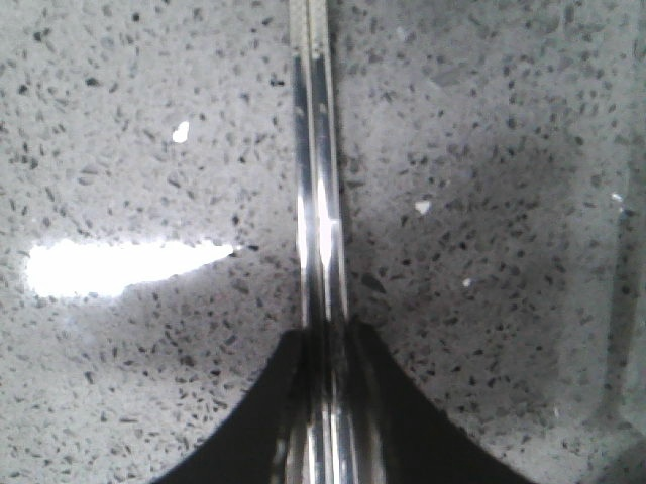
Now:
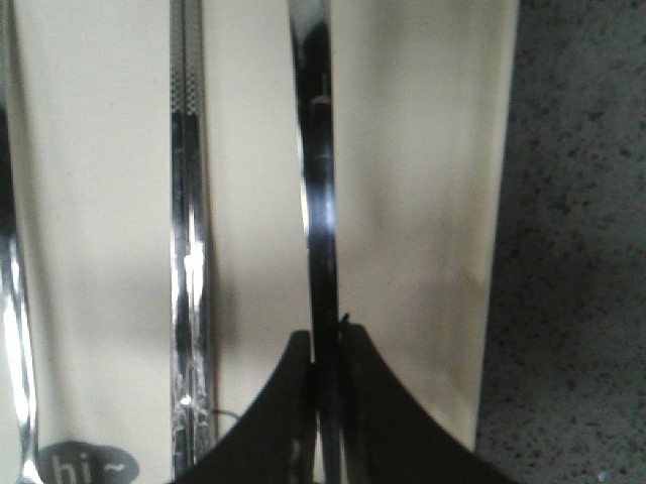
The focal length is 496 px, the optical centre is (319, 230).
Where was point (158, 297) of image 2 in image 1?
out of view
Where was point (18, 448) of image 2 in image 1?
out of view
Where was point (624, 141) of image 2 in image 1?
[80, 68]
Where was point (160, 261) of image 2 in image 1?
out of view
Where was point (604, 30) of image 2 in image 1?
out of view
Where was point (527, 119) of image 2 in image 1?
out of view
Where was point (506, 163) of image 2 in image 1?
out of view
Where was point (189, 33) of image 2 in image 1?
out of view
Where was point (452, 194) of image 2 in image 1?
out of view
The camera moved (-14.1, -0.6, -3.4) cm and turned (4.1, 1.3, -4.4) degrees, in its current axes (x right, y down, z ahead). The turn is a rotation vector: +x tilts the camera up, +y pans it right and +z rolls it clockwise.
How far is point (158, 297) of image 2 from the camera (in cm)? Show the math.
Same point in image 1: out of view, so can't triangulate
Depth by eye ~ 14.6 cm
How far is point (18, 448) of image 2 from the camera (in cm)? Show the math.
Same point in image 1: out of view, so can't triangulate
Depth by eye ~ 15.0 cm
